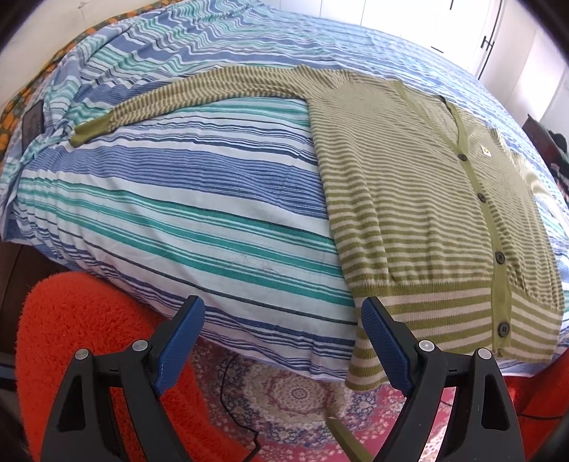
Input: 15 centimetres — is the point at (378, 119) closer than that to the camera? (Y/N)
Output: N
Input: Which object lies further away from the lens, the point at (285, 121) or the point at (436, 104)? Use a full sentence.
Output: Between the point at (285, 121) and the point at (436, 104), the one lying at greater depth is the point at (436, 104).
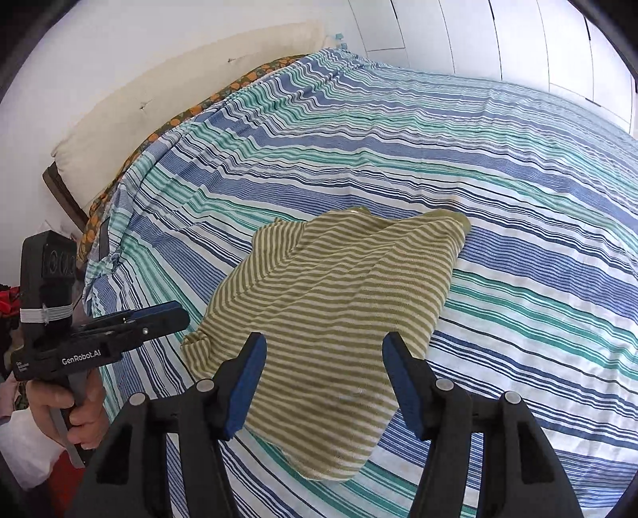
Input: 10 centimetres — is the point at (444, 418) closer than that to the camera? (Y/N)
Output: Y
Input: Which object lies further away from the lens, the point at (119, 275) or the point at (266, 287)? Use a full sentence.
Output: Between the point at (119, 275) and the point at (266, 287), the one lying at greater depth is the point at (119, 275).
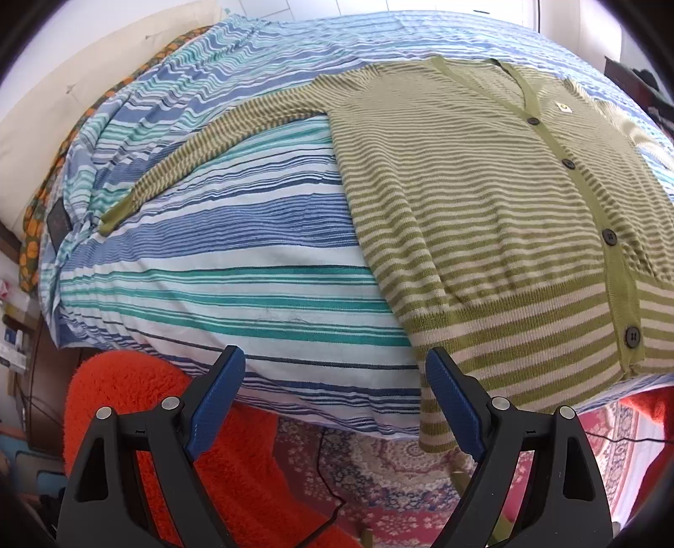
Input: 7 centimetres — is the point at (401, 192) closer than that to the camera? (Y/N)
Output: N
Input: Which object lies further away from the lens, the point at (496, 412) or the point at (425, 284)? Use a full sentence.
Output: Between the point at (496, 412) and the point at (425, 284), the one lying at greater depth is the point at (425, 284).
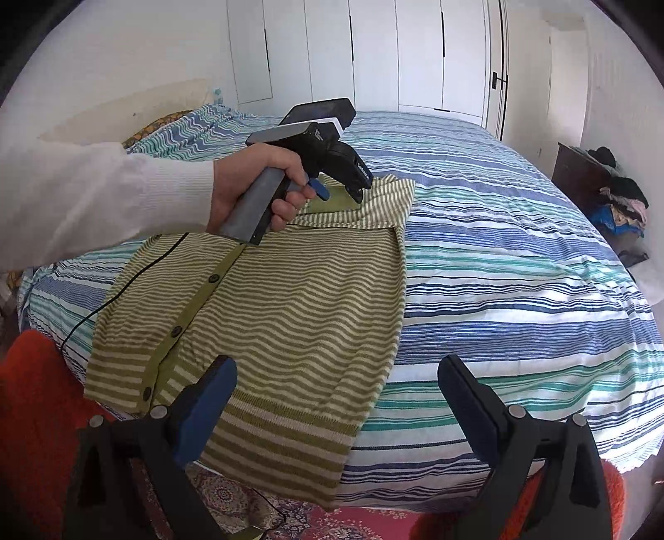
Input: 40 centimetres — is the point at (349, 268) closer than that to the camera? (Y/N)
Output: Y
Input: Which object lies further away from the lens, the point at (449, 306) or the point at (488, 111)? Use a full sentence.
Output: Between the point at (449, 306) and the point at (488, 111), the one lying at greater depth is the point at (488, 111).
